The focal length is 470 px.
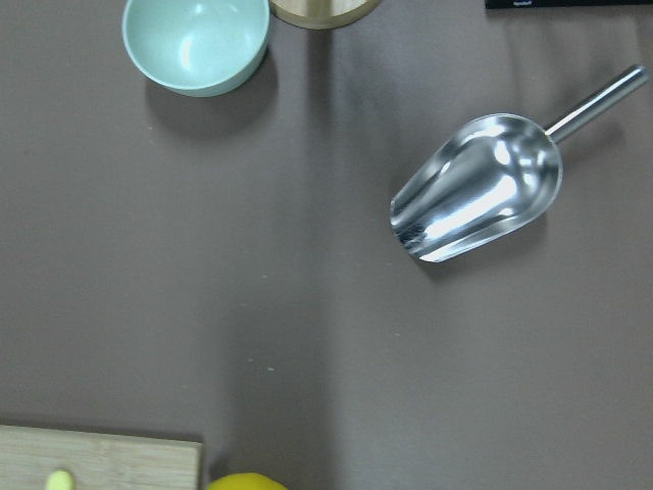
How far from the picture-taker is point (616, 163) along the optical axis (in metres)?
0.42

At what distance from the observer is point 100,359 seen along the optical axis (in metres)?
0.44

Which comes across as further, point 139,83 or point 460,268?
point 139,83

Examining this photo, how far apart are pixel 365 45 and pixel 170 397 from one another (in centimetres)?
37.9

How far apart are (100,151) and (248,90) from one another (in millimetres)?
160

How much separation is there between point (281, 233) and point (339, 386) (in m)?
0.15

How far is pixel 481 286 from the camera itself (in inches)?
16.34

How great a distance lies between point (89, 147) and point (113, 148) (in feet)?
0.09

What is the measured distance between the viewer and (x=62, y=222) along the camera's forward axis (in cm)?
46.2

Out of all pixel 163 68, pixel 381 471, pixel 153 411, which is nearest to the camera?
pixel 381 471

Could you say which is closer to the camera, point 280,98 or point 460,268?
point 460,268

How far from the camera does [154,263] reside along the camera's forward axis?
446mm

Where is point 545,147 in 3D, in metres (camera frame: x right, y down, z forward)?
(0.179, -0.079, 0.388)

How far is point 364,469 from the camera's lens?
1.310 ft

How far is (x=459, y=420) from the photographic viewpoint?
39.9 cm

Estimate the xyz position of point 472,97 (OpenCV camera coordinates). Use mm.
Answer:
(136, -137, 443)

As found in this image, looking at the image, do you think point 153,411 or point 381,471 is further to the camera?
point 153,411

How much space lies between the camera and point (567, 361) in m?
0.40

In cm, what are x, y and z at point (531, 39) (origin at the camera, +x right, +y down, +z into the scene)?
(19.3, -19.4, 44.7)

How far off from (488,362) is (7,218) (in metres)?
0.48

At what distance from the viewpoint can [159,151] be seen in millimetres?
464

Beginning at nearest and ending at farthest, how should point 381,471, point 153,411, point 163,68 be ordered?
point 381,471, point 153,411, point 163,68

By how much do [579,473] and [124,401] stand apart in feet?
1.29
